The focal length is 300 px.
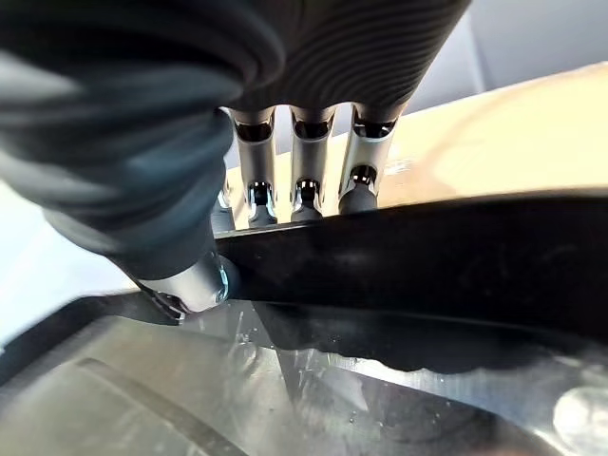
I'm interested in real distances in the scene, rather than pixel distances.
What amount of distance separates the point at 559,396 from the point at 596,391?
10 mm

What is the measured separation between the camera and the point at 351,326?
145mm

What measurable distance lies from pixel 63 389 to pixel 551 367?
0.261m

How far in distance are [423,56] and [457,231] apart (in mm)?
49

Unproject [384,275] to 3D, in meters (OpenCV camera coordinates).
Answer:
(0.035, 0.012, 0.111)

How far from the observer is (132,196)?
59 mm

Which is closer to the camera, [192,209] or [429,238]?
[192,209]

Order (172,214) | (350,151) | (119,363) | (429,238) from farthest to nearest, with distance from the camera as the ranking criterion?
(119,363)
(350,151)
(429,238)
(172,214)

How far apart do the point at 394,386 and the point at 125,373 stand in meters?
0.167

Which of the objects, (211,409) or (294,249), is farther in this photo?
(211,409)

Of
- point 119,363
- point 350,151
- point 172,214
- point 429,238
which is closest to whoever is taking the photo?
point 172,214

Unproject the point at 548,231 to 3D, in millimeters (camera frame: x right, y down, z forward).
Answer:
(69, -3, 81)

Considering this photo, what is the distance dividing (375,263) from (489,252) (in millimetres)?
35

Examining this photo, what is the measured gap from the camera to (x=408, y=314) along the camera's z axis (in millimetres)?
117

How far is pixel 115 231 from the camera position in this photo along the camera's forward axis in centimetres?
6.7

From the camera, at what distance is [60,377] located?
0.207 metres

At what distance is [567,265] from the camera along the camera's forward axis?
0.084 metres

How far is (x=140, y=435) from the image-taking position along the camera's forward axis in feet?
0.512

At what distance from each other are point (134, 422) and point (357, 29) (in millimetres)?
199

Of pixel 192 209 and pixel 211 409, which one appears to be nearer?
pixel 192 209

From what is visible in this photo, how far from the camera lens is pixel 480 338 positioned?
114 mm

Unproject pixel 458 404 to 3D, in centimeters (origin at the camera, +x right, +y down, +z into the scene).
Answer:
(6.4, 6.1, 11.4)

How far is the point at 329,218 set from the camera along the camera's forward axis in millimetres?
107
